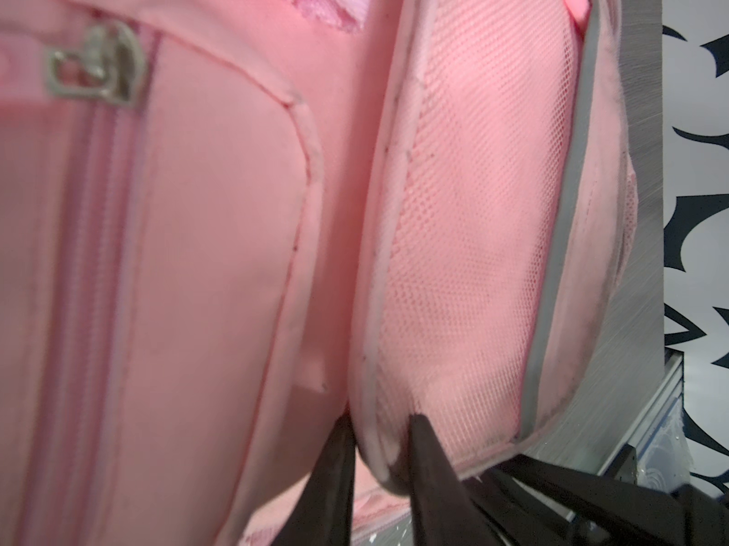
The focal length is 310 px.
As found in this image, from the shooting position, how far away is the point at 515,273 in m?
0.123

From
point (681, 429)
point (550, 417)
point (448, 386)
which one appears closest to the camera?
point (448, 386)

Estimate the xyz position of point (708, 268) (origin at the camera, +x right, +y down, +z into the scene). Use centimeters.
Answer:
(51.8, -0.6, 43.6)

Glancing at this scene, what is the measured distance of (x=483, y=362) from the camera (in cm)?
12.0

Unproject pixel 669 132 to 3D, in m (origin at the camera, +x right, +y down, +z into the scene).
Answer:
(0.447, -0.192, 0.419)

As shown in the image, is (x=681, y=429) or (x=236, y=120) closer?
(x=236, y=120)

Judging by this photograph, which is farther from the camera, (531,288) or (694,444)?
(694,444)

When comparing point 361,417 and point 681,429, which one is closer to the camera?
point 361,417

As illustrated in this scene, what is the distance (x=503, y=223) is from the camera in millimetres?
113

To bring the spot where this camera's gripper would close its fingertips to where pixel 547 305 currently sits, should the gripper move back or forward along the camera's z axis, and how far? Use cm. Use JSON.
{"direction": "forward", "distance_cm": 4.0}

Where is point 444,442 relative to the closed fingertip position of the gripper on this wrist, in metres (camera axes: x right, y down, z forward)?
(0.026, 0.009, 0.015)

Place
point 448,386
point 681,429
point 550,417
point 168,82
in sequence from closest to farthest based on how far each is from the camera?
point 168,82
point 448,386
point 550,417
point 681,429

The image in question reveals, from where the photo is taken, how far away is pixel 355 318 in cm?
9.0

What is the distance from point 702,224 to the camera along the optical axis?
1.394ft

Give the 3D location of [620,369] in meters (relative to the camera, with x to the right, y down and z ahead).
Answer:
(0.338, 0.119, 0.391)

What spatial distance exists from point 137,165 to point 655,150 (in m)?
0.555

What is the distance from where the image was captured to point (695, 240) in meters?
0.437

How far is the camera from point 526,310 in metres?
0.131

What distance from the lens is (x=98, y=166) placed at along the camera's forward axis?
56mm

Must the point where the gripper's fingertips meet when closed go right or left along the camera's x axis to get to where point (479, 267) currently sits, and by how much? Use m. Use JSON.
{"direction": "right", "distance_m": 0.038}

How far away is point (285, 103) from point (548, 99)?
0.109 meters

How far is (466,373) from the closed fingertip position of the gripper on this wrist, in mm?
43

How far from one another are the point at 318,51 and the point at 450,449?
126 mm

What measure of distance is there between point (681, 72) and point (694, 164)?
12.0cm

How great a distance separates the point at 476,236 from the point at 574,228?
0.219ft

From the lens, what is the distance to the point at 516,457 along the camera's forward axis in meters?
0.129

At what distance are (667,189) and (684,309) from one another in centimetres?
18.9
